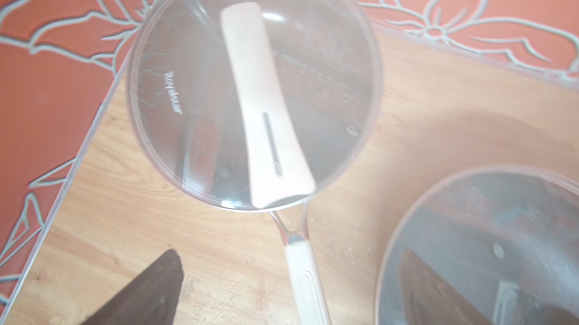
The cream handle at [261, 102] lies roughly fourteen centimetres from the fingertips.
